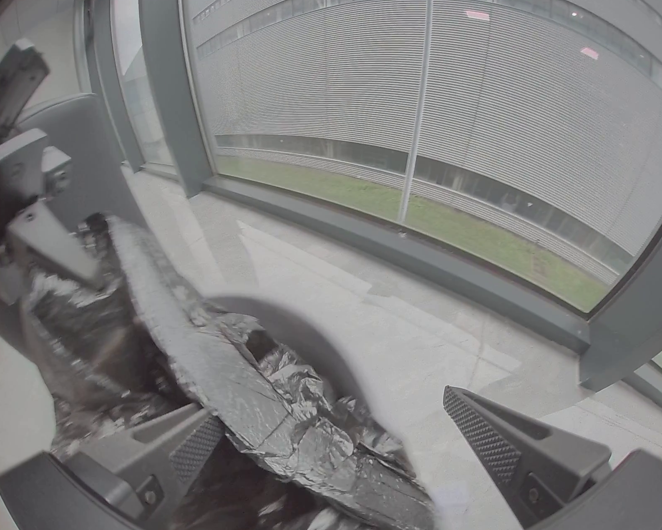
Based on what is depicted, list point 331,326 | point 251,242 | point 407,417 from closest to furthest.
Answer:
point 407,417 < point 331,326 < point 251,242

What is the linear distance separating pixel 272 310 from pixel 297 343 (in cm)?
9.4

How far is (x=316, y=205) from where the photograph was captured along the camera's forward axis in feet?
2.05

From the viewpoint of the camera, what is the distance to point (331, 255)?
21.02 inches

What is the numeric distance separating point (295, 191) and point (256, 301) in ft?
1.33

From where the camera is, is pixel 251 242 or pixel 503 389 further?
pixel 251 242

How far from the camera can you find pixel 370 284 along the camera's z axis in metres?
0.46

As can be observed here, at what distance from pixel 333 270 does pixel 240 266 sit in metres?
0.23

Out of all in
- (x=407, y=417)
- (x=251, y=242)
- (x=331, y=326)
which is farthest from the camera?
(x=251, y=242)

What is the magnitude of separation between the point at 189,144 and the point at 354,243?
2.783 ft

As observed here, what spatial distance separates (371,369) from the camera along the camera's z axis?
0.33 metres

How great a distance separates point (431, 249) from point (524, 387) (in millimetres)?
349

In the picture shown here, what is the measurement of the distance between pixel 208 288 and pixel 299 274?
0.22 m

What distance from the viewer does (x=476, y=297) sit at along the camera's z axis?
0.41 m

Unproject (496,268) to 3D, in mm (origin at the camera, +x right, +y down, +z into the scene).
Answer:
(378, 3, 418)

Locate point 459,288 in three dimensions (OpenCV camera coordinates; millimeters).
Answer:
(277, 47, 423)

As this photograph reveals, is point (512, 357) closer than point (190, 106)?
Yes

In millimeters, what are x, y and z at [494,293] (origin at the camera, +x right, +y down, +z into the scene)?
(337, 53, 377)

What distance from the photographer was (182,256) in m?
0.57

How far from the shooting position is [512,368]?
30.0cm

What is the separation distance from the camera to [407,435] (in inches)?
9.88

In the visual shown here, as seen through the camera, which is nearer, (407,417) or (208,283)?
(407,417)

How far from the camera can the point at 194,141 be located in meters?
0.78
